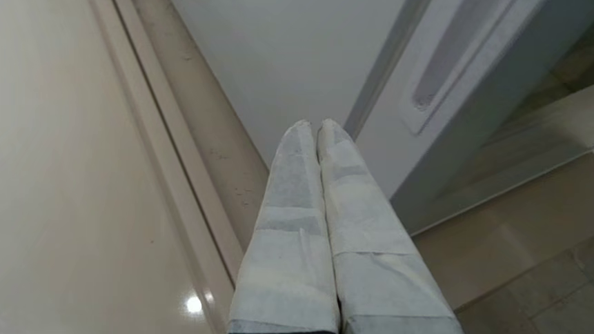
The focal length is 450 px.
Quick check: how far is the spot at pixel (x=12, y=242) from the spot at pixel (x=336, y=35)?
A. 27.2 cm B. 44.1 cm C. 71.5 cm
A.
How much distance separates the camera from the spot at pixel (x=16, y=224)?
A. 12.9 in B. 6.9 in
A.
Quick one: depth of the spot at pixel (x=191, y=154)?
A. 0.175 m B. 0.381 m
B.
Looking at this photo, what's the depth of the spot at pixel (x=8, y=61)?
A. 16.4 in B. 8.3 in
A.
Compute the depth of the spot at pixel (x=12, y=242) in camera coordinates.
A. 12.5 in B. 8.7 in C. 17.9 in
A.
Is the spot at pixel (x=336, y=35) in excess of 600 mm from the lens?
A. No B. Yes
A.
